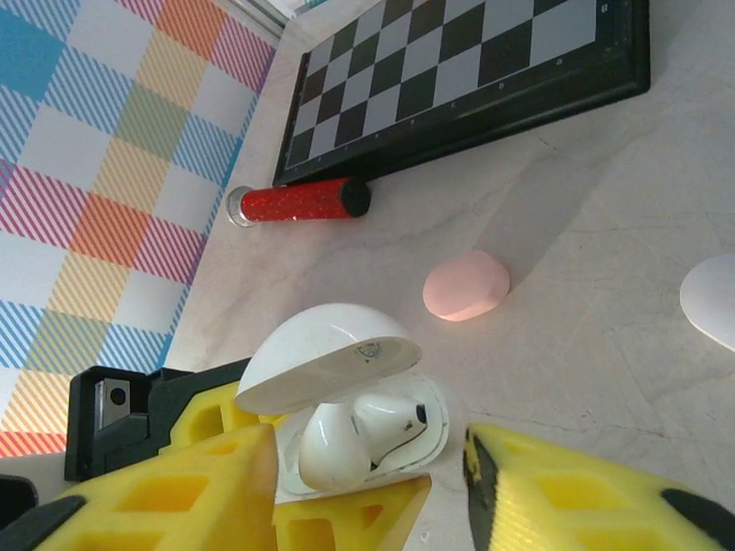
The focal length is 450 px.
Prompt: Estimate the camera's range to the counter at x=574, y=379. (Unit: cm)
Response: Around 25.9cm.

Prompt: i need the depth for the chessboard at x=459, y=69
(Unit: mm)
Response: I'd say 342mm.

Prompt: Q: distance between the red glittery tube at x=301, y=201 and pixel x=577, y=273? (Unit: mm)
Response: Estimated: 274mm.

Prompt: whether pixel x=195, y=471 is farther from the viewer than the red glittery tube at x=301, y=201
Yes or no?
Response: No

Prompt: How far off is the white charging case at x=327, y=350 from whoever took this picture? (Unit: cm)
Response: Approximately 9.5cm.

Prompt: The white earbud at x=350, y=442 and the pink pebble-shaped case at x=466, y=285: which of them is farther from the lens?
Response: the pink pebble-shaped case

